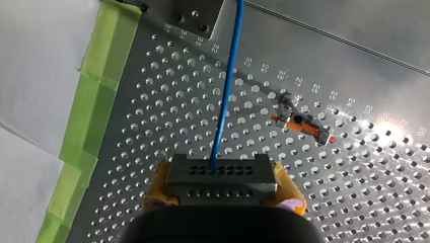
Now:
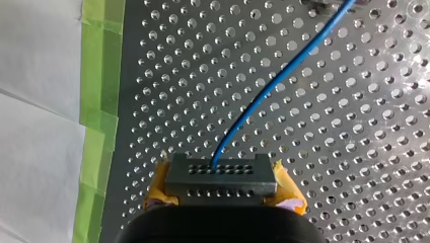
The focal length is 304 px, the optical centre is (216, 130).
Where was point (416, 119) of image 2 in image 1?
[343, 199]
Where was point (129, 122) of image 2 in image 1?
[107, 164]
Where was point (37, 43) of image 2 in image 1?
[32, 80]
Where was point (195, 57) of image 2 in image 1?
[177, 120]
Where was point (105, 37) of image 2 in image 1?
[100, 90]
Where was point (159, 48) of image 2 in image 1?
[148, 108]
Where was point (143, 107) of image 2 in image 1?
[123, 154]
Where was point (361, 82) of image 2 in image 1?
[306, 165]
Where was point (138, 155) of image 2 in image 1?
[110, 194]
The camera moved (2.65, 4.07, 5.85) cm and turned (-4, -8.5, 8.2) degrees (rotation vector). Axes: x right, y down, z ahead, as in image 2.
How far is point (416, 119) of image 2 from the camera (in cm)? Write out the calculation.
Same point in image 1: (343, 199)
Lens distortion: small
With the camera's turn undone = (343, 199) rotated by (4, 8.5, -8.2) degrees = (406, 158)
Shift in y = 158 - 119 = 39 px
Pixels from centre = 158 - 130 = 28 px
Depth = (focal length * move down - pixels from centre * move ahead) / shift = (304 * 4.07 - 28 * 5.85) / 39 = (1237.28 - 163.8) / 39 = 1073.48 / 39 = 27.5 cm
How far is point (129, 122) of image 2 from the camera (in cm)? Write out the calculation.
Same point in image 1: (107, 164)
Lens distortion: small
With the camera's turn undone = (107, 164) rotated by (4, 8.5, -8.2) degrees = (160, 153)
Shift in x = 160 - 129 = 31 px
Pixels from centre = 160 - 216 = -56 px
Depth = (focal length * move right - pixels from centre * move ahead) / shift = (304 * 2.65 - (-56) * 5.85) / 31 = (805.6 - (-327.6)) / 31 = 1133.2 / 31 = 36.6 cm
